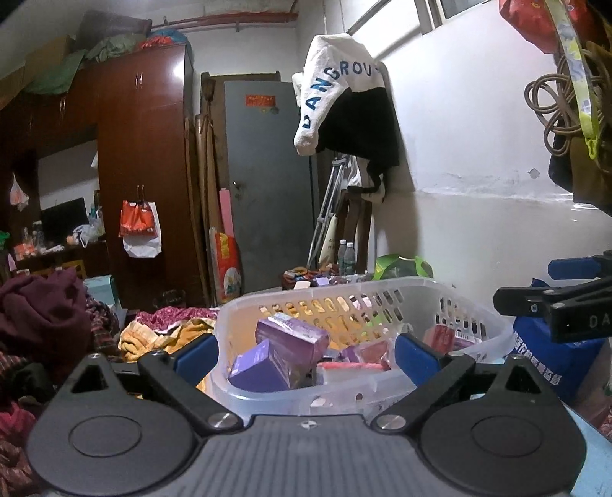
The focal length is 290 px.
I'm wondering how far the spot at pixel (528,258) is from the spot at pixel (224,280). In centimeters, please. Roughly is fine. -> 225 centimeters
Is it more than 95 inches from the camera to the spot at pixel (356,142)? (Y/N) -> N
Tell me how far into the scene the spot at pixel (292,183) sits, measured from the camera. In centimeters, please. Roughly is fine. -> 254 centimeters
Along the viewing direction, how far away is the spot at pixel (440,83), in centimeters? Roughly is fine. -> 81 centimeters
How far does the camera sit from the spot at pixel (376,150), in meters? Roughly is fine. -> 1.13 meters
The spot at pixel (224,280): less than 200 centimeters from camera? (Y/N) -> N
